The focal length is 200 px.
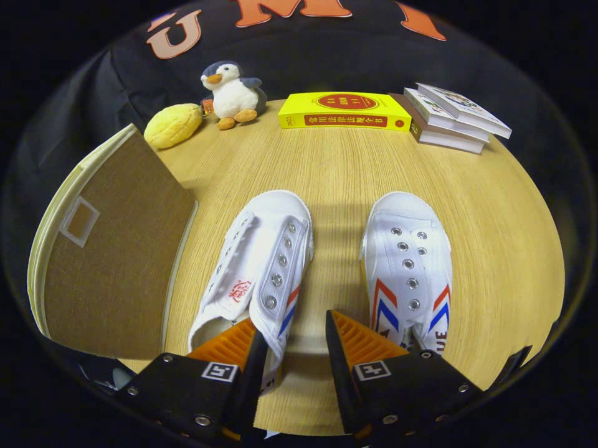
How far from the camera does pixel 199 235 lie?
254 mm

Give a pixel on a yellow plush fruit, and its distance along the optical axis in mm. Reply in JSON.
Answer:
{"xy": [174, 125], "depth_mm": 380}

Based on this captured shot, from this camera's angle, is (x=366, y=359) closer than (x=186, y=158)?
Yes

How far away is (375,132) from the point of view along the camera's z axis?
32.9 cm

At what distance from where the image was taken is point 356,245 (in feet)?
0.696

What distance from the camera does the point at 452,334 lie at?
0.131m

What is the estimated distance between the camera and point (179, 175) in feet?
1.173

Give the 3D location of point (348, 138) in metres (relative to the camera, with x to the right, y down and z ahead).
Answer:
(0.087, -0.174, 0.326)

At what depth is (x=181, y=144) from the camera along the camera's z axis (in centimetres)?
44.6

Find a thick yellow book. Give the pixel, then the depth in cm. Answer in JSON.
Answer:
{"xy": [344, 111], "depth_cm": 32.7}

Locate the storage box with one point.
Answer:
(115, 249)

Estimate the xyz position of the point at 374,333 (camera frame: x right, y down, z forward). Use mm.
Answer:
(46, 75, 101)

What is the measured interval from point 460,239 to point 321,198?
18.6 cm

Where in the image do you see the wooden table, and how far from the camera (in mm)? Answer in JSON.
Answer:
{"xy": [339, 168], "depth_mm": 283}

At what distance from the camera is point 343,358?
0.078m

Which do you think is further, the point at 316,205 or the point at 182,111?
the point at 182,111

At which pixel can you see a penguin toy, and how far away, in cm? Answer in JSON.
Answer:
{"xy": [232, 93], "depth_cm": 36.4}

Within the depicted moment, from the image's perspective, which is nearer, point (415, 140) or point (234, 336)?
point (234, 336)

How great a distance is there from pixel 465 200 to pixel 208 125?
62.5 cm

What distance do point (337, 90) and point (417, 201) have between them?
0.564m

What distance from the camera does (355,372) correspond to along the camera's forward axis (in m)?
0.059

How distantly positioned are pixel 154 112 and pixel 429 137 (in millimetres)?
1073
